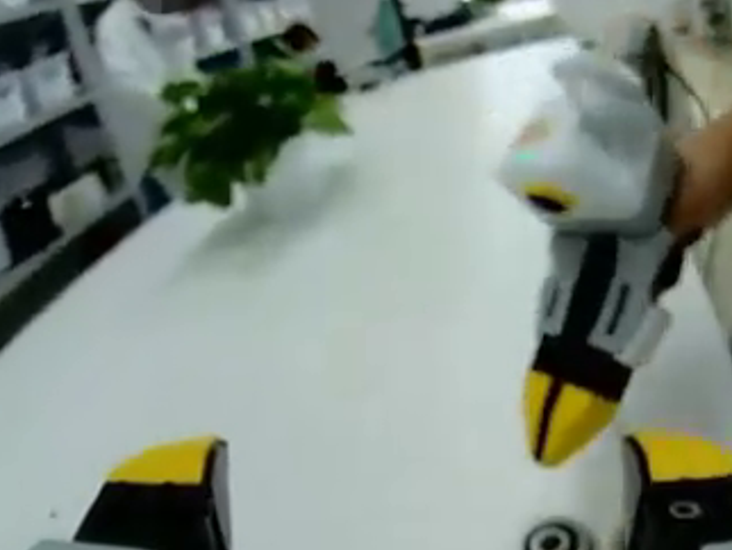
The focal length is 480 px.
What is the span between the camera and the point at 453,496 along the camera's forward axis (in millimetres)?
287

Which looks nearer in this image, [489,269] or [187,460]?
[187,460]

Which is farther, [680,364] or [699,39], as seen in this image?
[699,39]

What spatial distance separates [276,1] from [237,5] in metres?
0.612

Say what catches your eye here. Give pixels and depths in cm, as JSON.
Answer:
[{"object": "plant", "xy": [239, 123], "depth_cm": 73.0}]

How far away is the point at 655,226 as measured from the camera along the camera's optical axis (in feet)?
0.634

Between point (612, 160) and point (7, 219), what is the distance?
7.715ft

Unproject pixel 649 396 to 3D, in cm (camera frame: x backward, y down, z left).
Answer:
(-28.5, 9.0, -19.1)

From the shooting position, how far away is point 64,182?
2378 mm

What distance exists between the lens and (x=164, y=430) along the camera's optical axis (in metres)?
0.445

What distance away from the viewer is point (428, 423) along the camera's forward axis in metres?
0.349

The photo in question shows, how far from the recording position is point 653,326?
18.9 centimetres

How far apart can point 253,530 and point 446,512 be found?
141 millimetres

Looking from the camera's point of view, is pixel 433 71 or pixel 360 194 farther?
pixel 433 71

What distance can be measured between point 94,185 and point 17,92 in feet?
2.342

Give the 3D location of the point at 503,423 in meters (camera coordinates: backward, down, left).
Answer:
(-0.322, 0.107, -0.095)

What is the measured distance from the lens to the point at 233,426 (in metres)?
0.422

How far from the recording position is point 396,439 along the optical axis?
348 mm
